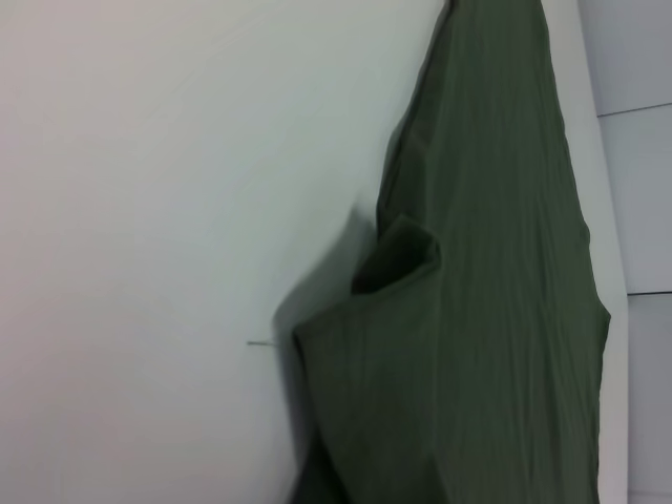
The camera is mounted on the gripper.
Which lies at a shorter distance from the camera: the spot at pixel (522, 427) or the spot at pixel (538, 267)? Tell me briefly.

The spot at pixel (522, 427) is closer to the camera.

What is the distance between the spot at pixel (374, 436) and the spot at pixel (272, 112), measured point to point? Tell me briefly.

About 10 centimeters, straight-line.

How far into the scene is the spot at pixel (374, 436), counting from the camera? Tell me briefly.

Roughly 19 centimeters.

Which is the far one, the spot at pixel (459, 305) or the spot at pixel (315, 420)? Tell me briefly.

The spot at pixel (459, 305) is further away.

